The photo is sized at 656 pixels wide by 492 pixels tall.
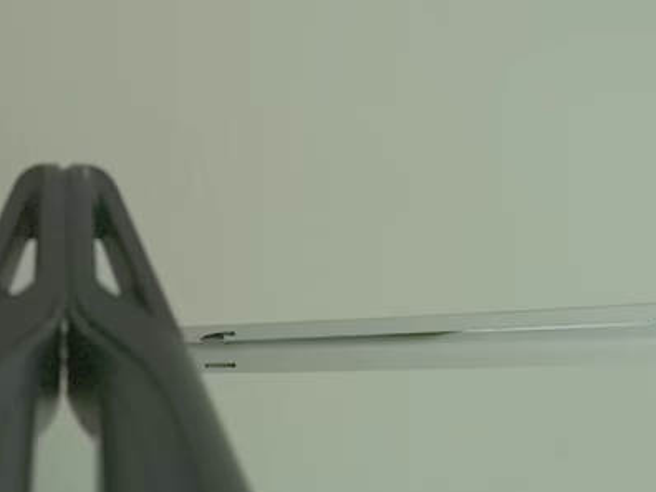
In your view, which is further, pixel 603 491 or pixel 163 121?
pixel 603 491

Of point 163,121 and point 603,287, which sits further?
point 603,287

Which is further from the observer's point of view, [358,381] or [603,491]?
[603,491]

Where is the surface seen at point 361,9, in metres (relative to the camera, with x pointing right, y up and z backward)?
(0.029, 0.193, -0.688)

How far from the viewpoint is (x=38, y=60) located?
0.665 meters

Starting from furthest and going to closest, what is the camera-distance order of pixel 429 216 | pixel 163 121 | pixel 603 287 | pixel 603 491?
pixel 603 491
pixel 603 287
pixel 429 216
pixel 163 121

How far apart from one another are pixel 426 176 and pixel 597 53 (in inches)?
6.68

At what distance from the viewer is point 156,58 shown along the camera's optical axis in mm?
687

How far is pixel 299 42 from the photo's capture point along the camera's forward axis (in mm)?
700

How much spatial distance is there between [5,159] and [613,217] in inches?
22.37

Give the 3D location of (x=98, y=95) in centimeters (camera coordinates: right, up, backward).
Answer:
(-19.5, 13.3, -69.9)

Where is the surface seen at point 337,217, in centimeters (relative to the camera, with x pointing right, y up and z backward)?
(0.7, 2.8, -83.5)

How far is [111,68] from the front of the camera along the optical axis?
685 millimetres

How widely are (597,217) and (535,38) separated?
0.694 feet

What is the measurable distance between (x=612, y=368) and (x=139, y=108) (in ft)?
1.943

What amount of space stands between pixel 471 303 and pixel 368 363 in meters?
0.131

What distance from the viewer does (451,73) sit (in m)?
0.743

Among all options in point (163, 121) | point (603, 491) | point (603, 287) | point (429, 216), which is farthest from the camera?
point (603, 491)

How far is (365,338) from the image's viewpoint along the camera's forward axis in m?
0.973

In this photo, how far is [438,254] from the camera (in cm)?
88.3

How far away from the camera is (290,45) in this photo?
701mm

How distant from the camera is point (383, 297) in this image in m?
0.914

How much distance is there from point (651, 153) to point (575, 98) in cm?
9.5
